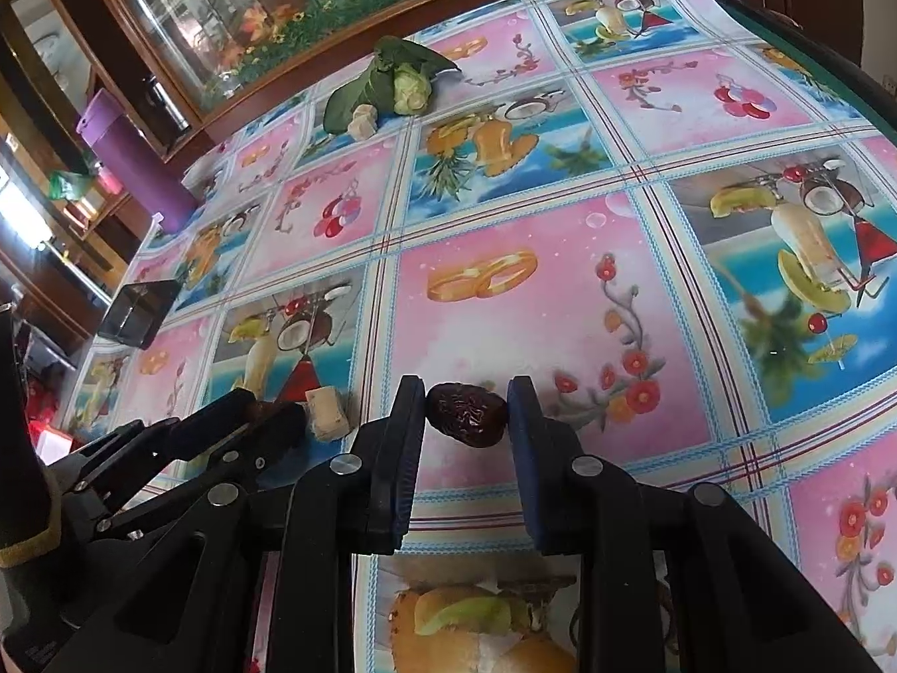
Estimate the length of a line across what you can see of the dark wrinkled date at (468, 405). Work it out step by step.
True size ≈ 1.7 cm
Opposite edges: (455, 438), (476, 386)
Size in the image = √((476 - 455)² + (438 - 386)²) = 56 px
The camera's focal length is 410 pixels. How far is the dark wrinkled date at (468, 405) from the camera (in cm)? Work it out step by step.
Depth = focal length · true size / size in the image = 410 · 1.7 / 56 = 12.4 cm
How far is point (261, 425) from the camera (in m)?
0.151
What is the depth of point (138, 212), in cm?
127.7
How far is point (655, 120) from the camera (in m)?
0.217
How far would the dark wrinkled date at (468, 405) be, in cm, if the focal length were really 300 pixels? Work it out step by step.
Depth = focal length · true size / size in the image = 300 · 1.7 / 56 = 9.1 cm
